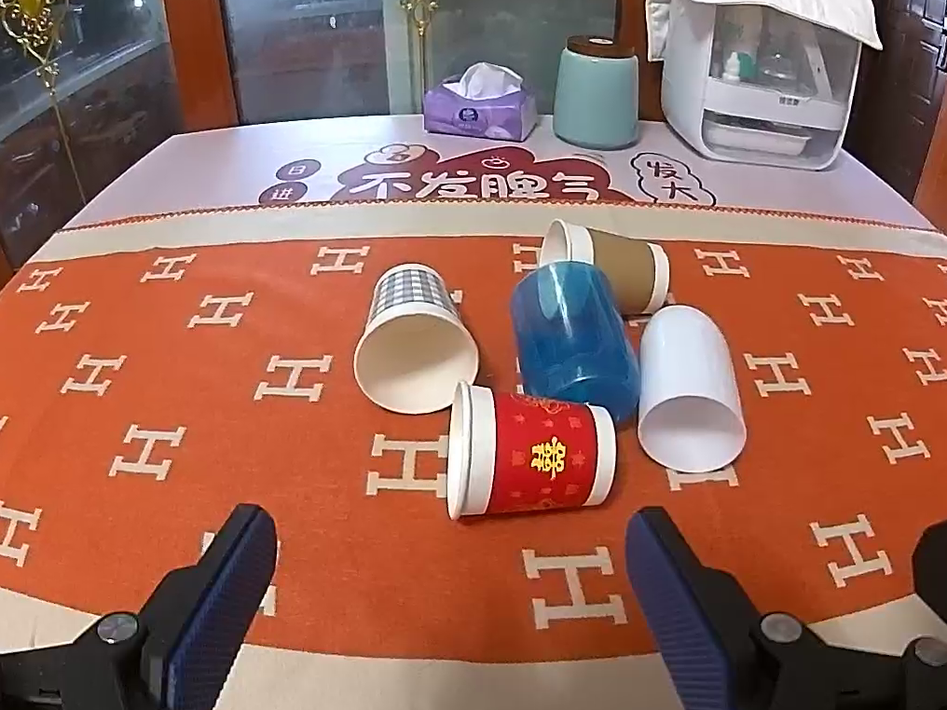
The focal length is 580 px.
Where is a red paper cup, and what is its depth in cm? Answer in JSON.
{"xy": [529, 451], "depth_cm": 26.9}
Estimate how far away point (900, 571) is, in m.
0.25
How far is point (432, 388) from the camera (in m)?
0.36
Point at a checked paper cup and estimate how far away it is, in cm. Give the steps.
Location: (416, 342)
Edge pixels: (354, 370), (460, 317)
Apparent span = sqrt((460 - 354)^2 + (370 - 317)^2) = 119 px
True span ≈ 7.1 cm
Distance from the camera = focal length * true span / apparent span = 580 * 7.1 / 119 = 34.6 cm
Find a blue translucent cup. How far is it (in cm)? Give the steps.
Location: (571, 337)
Edge pixels: (517, 356), (627, 338)
Apparent span = sqrt((627 - 517)^2 + (356 - 338)^2) = 111 px
True span ≈ 6.8 cm
Distance from the camera = focal length * true span / apparent span = 580 * 6.8 / 111 = 35.5 cm
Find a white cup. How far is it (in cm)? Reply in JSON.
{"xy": [690, 389], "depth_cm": 28.9}
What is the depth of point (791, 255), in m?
0.51
